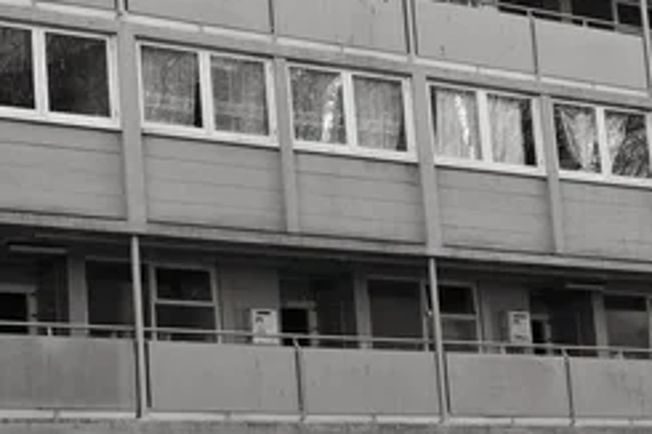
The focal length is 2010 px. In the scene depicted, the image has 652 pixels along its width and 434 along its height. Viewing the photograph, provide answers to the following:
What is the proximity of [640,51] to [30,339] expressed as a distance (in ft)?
34.7

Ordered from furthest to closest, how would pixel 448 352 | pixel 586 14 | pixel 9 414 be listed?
pixel 586 14 > pixel 448 352 > pixel 9 414

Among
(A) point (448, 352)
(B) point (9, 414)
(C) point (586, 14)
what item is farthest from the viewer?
(C) point (586, 14)

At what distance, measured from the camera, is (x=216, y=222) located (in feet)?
75.0

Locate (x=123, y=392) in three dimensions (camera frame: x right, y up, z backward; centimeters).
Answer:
(-220, -191, -2176)

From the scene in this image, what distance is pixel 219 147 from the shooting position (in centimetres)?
2316

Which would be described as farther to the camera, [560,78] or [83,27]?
[560,78]

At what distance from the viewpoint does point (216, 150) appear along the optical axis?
23.1 metres

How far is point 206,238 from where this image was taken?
22.8 metres

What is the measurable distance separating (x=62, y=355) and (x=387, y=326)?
18.0 feet

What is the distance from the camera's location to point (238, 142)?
23.4m

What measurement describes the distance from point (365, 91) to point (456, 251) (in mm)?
2254

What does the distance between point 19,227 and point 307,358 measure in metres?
3.81

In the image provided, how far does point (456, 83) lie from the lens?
84.0 ft

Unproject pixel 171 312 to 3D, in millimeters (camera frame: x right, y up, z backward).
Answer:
(-1829, -1135, -23739)

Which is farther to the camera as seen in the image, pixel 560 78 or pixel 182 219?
pixel 560 78

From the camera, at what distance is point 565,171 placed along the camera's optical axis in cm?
2638

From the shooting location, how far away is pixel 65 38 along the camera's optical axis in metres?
22.4

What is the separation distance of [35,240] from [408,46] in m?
5.70

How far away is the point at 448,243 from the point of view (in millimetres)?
24835

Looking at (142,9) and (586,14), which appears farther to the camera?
(586,14)

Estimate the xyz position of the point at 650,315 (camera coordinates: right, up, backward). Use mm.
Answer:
(4557, -1389, -28470)

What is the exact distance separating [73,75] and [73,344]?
3046 mm
